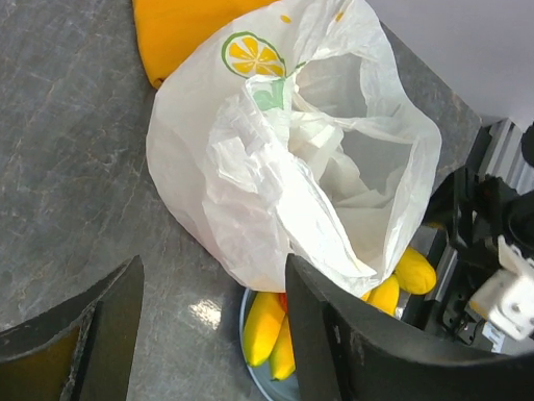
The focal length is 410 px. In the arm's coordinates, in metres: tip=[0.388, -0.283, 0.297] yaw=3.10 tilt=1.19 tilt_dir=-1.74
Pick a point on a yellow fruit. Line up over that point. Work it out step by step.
Yellow fruit: at (261, 325)
Going straight down, the gripper lands at: (128, 310)
Offset right in the picture ≈ 0.123 m
Offset up in the picture ≈ -0.014 m
Picture right, in the arm's axes = (cos(yaw), sin(yaw)) = (cos(3.10), sin(3.10)) = (-0.999, 0.042)
Picture up, in the arm's axes = (-sin(yaw), cos(yaw)) = (-0.042, -0.999)
Move = offset right × picture right + offset up × picture up = 0.123 × (-0.999, 0.042) + (-0.014) × (-0.042, -0.999) = (-0.122, 0.019) m
New position = tip + move = (0.388, -0.283) + (-0.122, 0.019) = (0.266, -0.264) m
Distance to move = √((-0.122)² + 0.019²) = 0.123 m
Lined up to begin with (within 0.02 m)? 0.123 ≥ 0.02, so no
